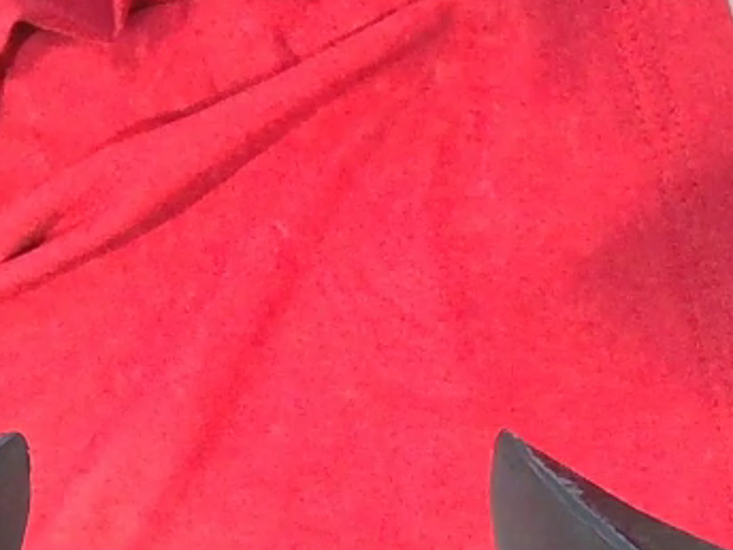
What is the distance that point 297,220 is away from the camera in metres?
0.241

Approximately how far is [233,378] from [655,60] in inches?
5.61

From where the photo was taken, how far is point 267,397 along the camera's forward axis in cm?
24.9

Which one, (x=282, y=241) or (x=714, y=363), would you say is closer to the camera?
(x=714, y=363)

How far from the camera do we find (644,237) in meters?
0.216

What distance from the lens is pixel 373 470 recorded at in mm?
241

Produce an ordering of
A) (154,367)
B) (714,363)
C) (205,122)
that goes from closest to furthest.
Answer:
(714,363)
(205,122)
(154,367)

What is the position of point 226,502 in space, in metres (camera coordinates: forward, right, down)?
(0.257, -0.044, 0.072)

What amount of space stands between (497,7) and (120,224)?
0.394ft

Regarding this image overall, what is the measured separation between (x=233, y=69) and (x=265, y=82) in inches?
0.53

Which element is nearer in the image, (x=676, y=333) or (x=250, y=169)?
(x=676, y=333)

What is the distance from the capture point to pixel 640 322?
0.218 metres

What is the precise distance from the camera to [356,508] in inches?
9.60

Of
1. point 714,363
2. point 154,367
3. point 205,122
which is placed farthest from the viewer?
point 154,367

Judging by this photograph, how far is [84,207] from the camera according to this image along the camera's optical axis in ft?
0.819

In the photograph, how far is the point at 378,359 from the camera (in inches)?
9.38

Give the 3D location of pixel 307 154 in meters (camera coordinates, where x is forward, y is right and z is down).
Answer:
(0.238, -0.017, -0.033)

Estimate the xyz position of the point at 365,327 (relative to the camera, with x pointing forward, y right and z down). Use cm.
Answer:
(23.9, -0.1, 1.5)

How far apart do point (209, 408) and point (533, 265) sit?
0.350 ft

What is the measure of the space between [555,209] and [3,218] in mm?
166

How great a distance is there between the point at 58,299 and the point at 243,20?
0.107m

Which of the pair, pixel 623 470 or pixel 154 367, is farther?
pixel 154 367

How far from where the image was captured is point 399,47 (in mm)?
226
